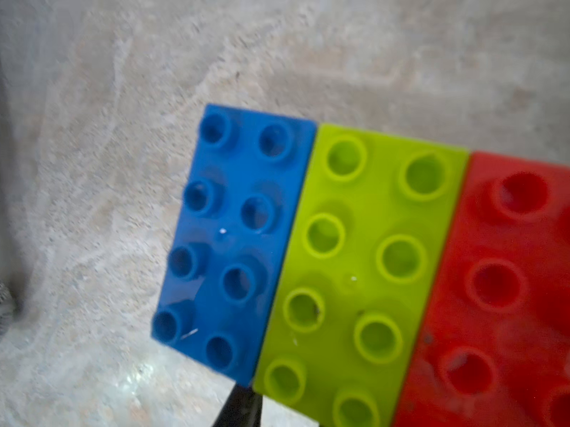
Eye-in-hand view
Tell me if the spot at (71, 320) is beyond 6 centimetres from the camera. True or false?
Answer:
True.
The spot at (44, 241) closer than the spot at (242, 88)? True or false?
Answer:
False.
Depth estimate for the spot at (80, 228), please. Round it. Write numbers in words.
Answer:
Fourteen centimetres.
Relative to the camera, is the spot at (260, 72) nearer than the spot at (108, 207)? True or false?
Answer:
True.
